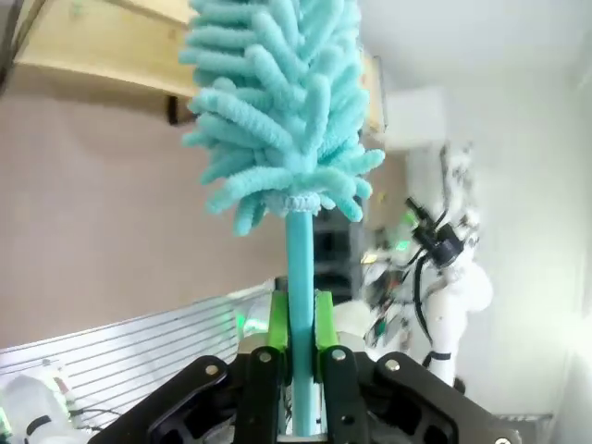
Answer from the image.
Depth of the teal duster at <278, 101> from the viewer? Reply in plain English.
Around 0.10 m.
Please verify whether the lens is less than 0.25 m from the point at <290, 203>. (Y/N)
Y
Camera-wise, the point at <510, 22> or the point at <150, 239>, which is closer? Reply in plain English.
Closer: the point at <150, 239>
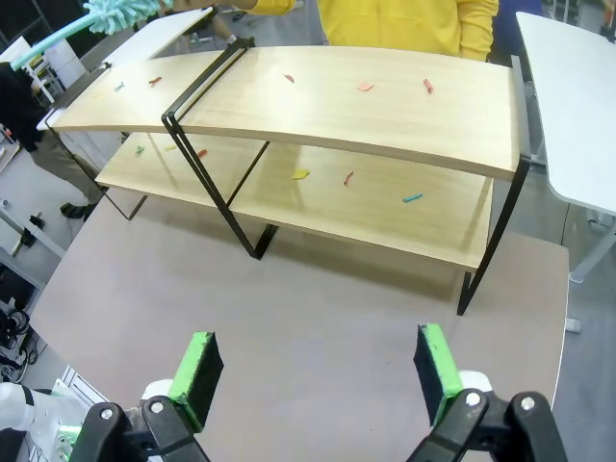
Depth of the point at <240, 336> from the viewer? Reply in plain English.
Around 0.61 m.
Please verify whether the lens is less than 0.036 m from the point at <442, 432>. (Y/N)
N
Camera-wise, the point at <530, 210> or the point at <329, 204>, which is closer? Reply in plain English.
Closer: the point at <329, 204>
